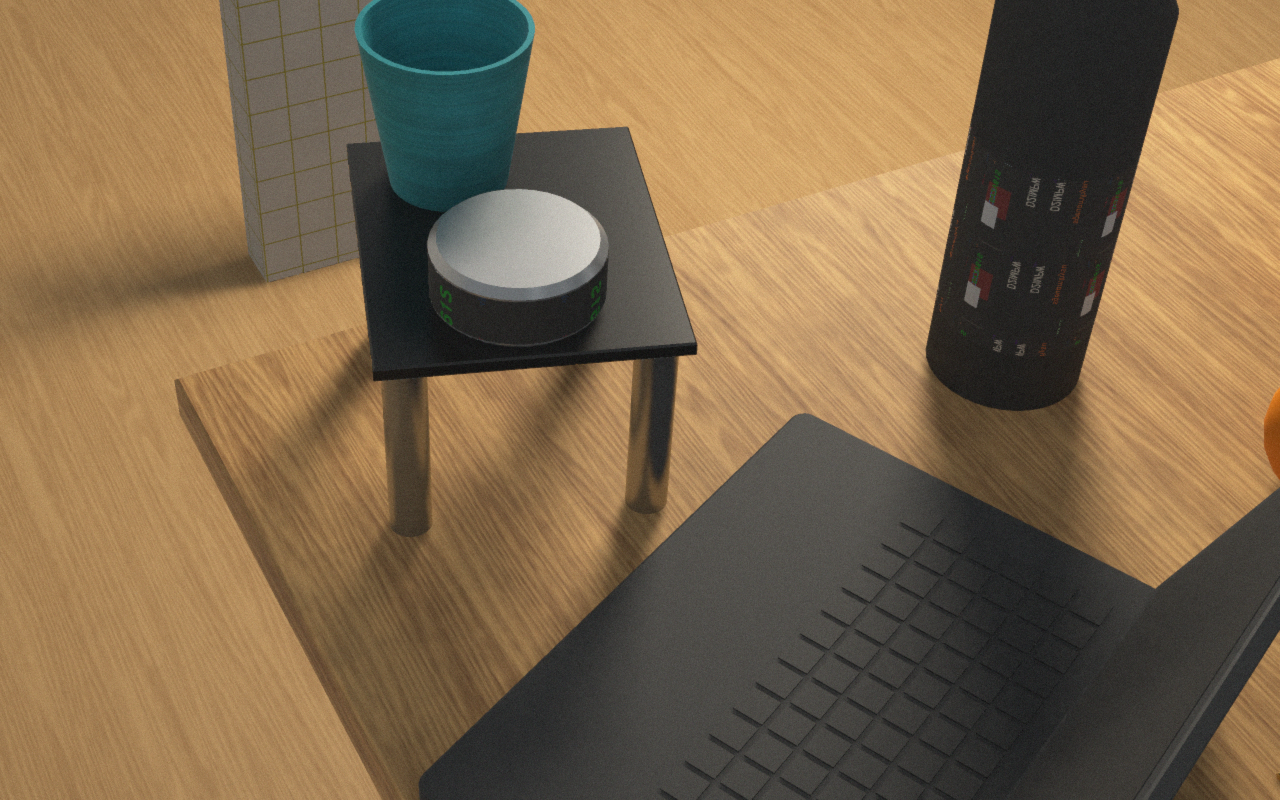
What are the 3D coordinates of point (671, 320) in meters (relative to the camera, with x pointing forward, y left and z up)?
(0.878, -0.015, 0.038)

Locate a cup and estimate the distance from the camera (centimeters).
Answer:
[445,111], 88.2 centimeters

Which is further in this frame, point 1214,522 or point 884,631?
point 1214,522

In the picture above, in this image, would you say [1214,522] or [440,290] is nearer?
[440,290]

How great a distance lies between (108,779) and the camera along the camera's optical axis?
68.64 inches

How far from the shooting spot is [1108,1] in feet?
2.830

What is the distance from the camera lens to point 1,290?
7.466ft

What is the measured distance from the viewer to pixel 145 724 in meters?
1.793

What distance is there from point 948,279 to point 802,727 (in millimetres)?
288

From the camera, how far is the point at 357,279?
2.326m

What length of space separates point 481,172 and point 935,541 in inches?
11.55

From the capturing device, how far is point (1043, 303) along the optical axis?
3.186 feet

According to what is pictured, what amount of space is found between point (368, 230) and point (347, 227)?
1422 millimetres

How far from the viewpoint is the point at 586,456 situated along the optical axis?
38.50 inches

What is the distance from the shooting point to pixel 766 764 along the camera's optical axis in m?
0.817

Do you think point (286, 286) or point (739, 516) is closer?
point (739, 516)

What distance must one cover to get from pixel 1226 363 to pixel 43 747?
1205 mm

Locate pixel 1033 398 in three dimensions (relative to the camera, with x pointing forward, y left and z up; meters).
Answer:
(1.017, -0.217, 0.001)
